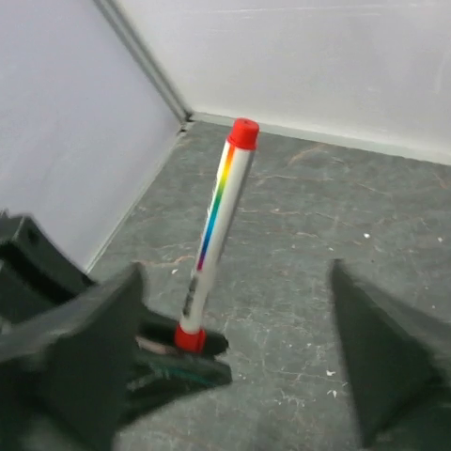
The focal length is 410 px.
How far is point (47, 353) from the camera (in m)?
0.075
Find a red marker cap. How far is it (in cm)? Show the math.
Location: (242, 136)
Edge pixels: (240, 149), (245, 118)
Size in pixels = √((245 − 240)² + (149 − 118)²) = 31 px
Real size ≈ 1.1 cm
Depth = focal length × real size / size in pixels = 410 × 1.1 / 31 = 14.5 cm
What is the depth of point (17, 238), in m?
0.163
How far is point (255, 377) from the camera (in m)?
0.553
